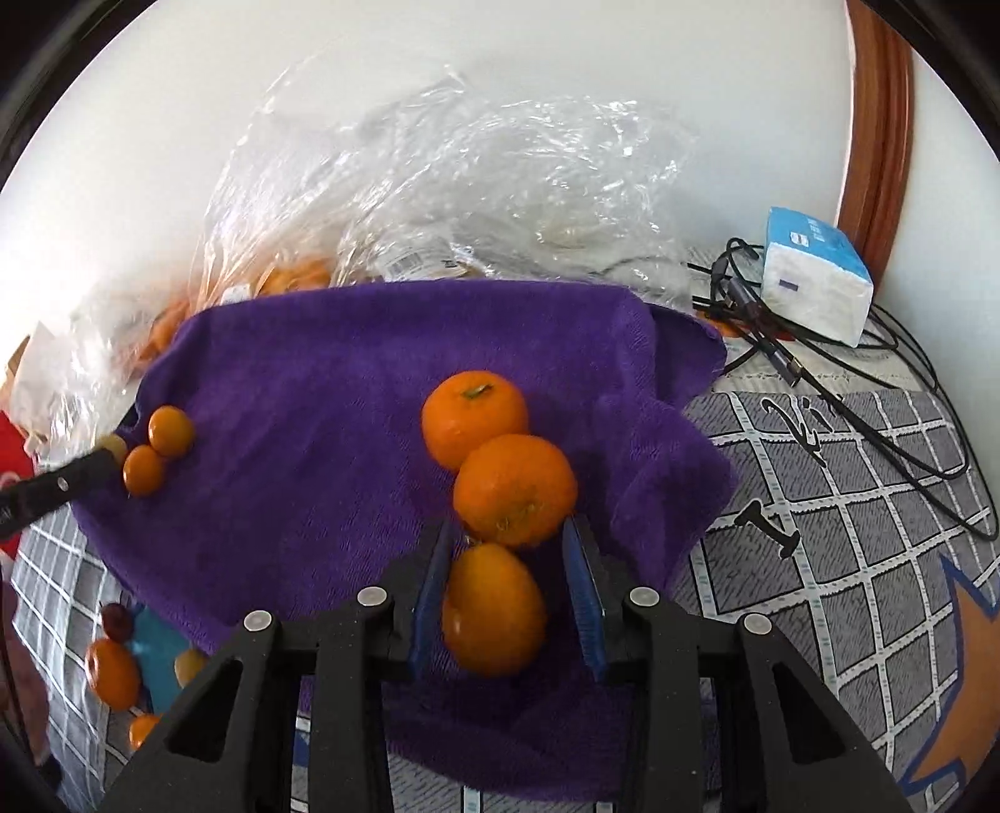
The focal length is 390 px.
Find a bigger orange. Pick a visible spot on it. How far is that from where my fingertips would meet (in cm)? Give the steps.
Where the fingertips would meet: pixel (510, 532), depth ~ 12.9 cm
Bigger orange: pixel (515, 486), depth ~ 11.6 cm
Ahead = object depth - fingertip depth = 11.6 - 12.9 = -1.3 cm
Right of the fingertips ~ 0.2 cm
Down from the fingertips ~ -1.8 cm
Straight-line distance = sqrt(ahead**2 + right**2 + down**2) = sqrt((-1.3)**2 + 0.2**2 + (-1.8)**2) = 2.2 cm
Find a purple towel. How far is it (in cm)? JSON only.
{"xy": [307, 481], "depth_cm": 16.5}
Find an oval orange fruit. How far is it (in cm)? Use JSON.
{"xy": [494, 608], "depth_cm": 9.7}
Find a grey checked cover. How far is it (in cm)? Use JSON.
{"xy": [824, 543], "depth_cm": 11.8}
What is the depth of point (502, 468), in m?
0.118
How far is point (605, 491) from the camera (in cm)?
13.1
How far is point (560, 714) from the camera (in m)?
0.092
